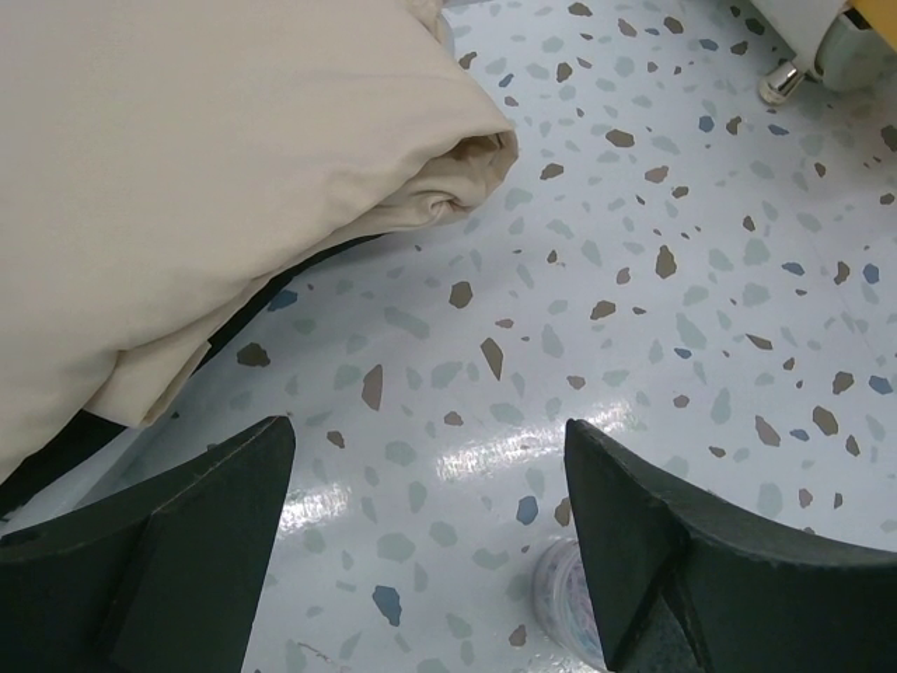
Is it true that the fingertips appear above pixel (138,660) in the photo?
Yes.
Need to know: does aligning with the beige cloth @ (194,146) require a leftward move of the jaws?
Yes.
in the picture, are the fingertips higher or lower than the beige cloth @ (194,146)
Lower.
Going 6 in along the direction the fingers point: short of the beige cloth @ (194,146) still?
No.
